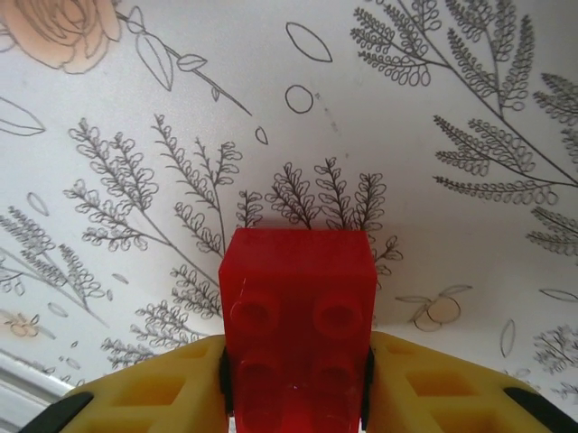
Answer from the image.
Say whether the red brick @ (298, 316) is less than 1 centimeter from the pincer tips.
nope
